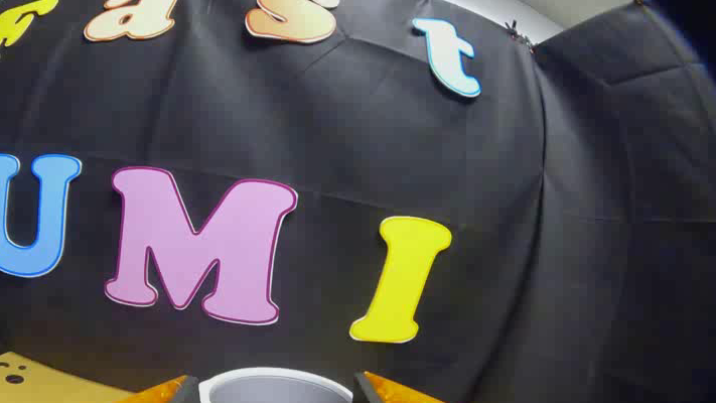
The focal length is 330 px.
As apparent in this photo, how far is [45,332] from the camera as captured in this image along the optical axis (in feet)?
1.398

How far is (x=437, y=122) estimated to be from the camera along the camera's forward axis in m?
0.675

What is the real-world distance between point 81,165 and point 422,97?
2.447 feet

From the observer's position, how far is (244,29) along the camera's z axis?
576 mm

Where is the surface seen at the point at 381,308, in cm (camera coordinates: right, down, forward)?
(5.6, 24.7, 63.6)

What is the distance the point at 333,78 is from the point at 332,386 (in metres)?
0.647

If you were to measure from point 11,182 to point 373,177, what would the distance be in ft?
2.538

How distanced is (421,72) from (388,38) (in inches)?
4.42

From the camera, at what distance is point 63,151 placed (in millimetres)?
460

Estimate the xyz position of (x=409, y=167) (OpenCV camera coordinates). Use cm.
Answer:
(10.7, -7.9, 65.5)

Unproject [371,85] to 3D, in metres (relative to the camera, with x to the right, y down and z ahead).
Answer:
(0.039, -0.274, 0.638)

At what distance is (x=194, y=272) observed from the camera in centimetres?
54.1

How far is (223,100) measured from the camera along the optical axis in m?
0.562

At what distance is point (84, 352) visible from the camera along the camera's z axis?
1.517 feet

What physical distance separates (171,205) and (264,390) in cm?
42.2

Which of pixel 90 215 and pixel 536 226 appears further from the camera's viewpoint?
pixel 536 226

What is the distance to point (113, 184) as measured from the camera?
50.8cm

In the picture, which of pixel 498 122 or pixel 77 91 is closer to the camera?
pixel 77 91

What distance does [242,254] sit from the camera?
56.5cm

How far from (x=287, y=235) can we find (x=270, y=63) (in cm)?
39.5
